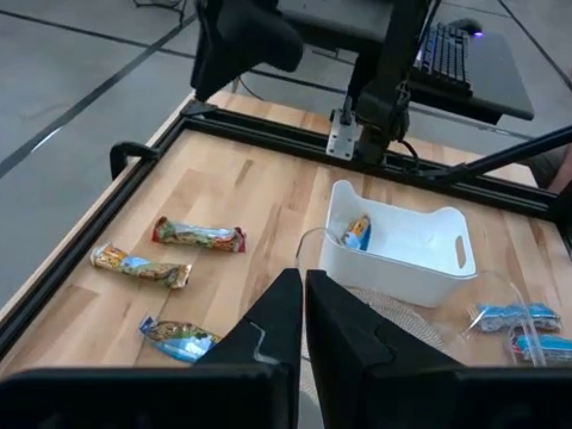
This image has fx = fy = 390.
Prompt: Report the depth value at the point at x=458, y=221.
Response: Depth: 56.6 centimeters.

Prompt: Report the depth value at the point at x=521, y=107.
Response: Depth: 91.7 centimeters.

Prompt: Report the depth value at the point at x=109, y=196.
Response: Depth: 57.4 centimeters.

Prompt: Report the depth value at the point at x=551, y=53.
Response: Depth: 408.9 centimeters.

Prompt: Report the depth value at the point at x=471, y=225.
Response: Depth: 68.4 centimeters.

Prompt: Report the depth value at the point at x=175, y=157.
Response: Depth: 68.2 centimeters.

